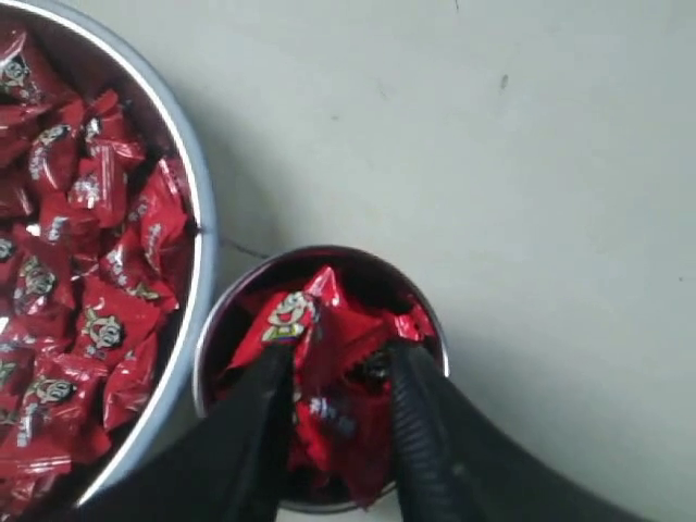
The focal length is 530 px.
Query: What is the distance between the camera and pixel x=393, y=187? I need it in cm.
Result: About 24.0 cm.
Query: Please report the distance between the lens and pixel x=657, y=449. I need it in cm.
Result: Around 21.3 cm.
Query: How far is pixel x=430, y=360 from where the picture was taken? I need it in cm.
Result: It's roughly 10.6 cm from the lens.
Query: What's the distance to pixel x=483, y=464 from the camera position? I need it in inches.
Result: It's roughly 2.8 in from the lens.
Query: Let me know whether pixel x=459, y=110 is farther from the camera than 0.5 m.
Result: no
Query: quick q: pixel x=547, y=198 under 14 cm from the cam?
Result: no
